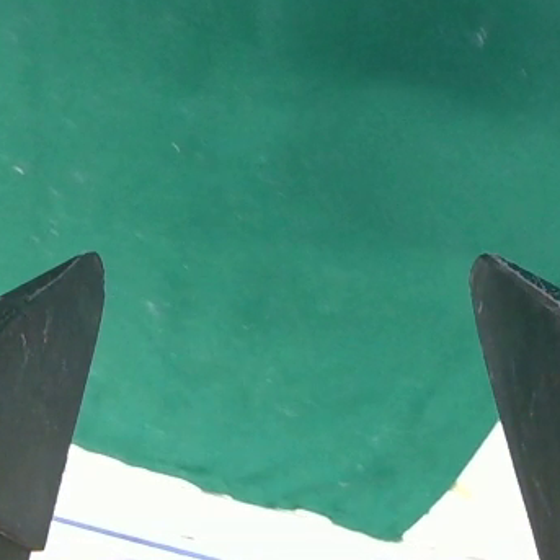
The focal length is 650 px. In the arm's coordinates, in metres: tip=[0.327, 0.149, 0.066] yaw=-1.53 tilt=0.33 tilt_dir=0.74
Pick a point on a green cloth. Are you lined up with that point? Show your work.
Green cloth: at (291, 51)
Going straight down, the gripper lands at: (324, 148)
Gap right in the picture ≈ -0.010 m
Gap up in the picture ≈ 0.030 m
Picture right, in the arm's axes = (cos(yaw), sin(yaw)) = (cos(-1.53), sin(-1.53)) = (0.041, -0.999)
Picture up, in the arm's axes = (-sin(yaw), cos(yaw)) = (0.999, 0.041)
Move = gap right × picture right + gap up × picture up = -0.010 × (0.041, -0.999) + 0.030 × (0.999, 0.041) = (0.030, 0.011) m
New position = tip + move = (0.327, 0.149) + (0.030, 0.011) = (0.357, 0.160) m
Distance to move = √(0.030² + 0.011²) = 0.032 m
Lined up (within 0.02 m)? 0.032 ≥ 0.02, so no
